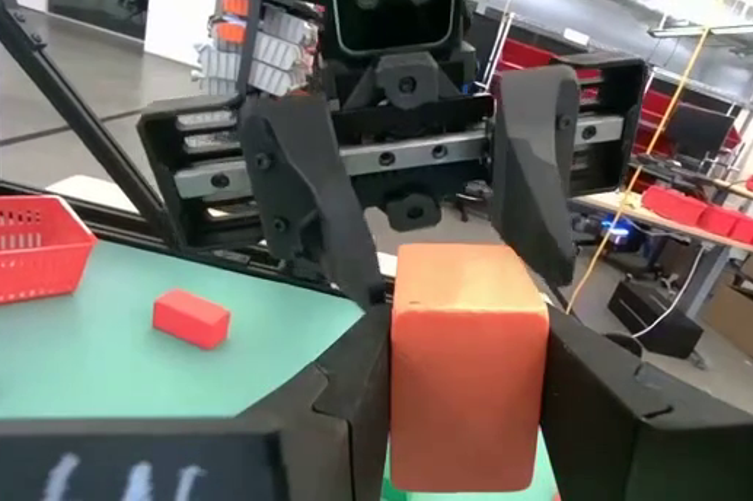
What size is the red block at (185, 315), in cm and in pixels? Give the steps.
True span ≈ 6.7 cm
Edges: (154, 302), (227, 333)
Span in the image = sqrt((227 - 154)^2 + (333 - 302)^2) = 79 px
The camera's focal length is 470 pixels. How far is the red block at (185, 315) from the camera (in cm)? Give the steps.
Depth = focal length * true span / span in the image = 470 * 6.7 / 79 = 39.9 cm
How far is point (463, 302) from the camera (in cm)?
9.2
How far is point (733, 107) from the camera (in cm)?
391.8
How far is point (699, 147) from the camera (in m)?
3.353
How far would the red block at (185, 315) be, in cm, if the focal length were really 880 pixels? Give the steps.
Depth = focal length * true span / span in the image = 880 * 6.7 / 79 = 74.6 cm
